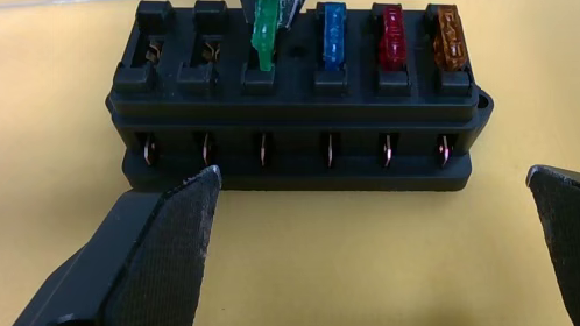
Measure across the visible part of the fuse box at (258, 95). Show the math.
True size ≈ 10.3 cm
Edges: (110, 95), (489, 96)
Apparent size = √((489 − 110)² + (96 − 95)²) = 379 px
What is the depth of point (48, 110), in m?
0.142
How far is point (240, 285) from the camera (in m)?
0.111
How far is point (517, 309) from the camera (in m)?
0.108
